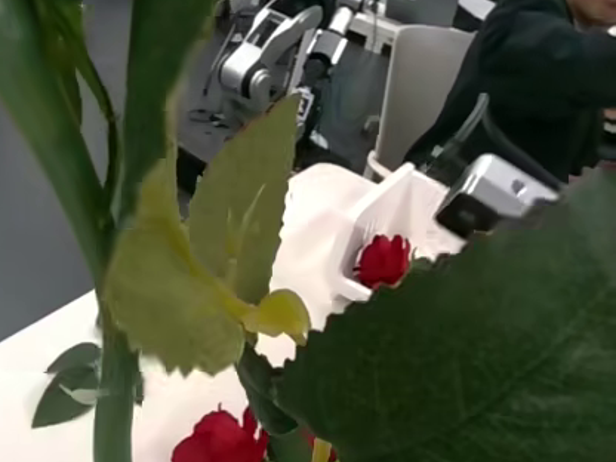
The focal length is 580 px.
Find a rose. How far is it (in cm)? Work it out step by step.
Position in the image: (382, 261)
Edges: (357, 262), (407, 262)
Apparent size = 407 - 357 = 50 px
True size ≈ 6.6 cm
Depth = focal length · true size / apparent size = 580 · 6.6 / 50 = 76.6 cm
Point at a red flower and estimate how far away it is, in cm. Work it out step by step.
Position in the image: (219, 458)
Edges: (172, 454), (264, 454)
Apparent size = 264 - 172 = 92 px
True size ≈ 7.2 cm
Depth = focal length · true size / apparent size = 580 · 7.2 / 92 = 45.4 cm
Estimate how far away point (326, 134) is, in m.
2.898
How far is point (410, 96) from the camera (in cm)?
132.4
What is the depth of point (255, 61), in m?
2.106
